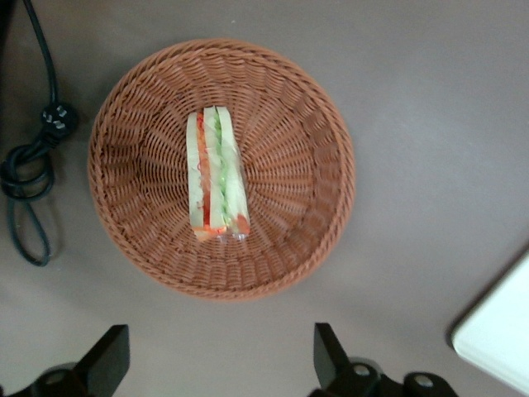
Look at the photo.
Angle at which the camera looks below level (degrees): 74
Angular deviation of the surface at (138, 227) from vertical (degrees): 35
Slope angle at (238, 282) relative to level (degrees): 59
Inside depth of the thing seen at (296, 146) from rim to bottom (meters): 0.042
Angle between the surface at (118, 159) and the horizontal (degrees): 57
